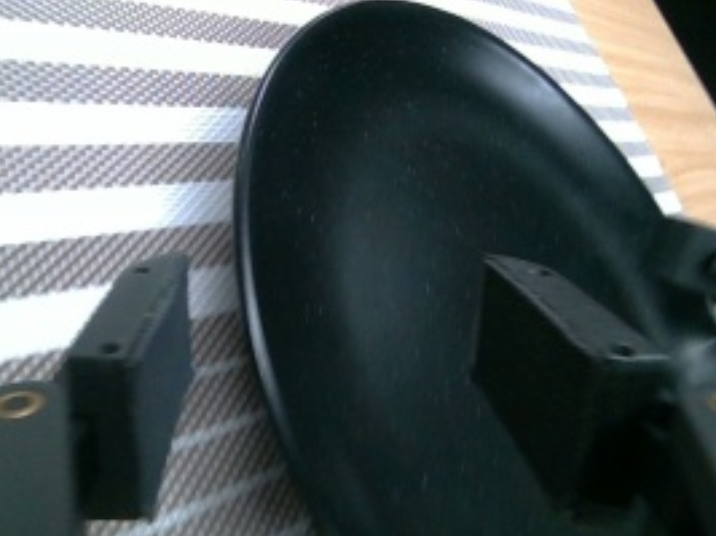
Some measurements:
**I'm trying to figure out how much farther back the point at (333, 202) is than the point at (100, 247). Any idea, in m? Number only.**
0.041

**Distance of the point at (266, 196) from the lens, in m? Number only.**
0.138

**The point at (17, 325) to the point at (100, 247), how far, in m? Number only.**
0.024

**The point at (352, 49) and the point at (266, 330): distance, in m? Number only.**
0.099

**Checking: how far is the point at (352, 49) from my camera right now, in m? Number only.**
0.175

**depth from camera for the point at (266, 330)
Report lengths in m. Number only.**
0.116

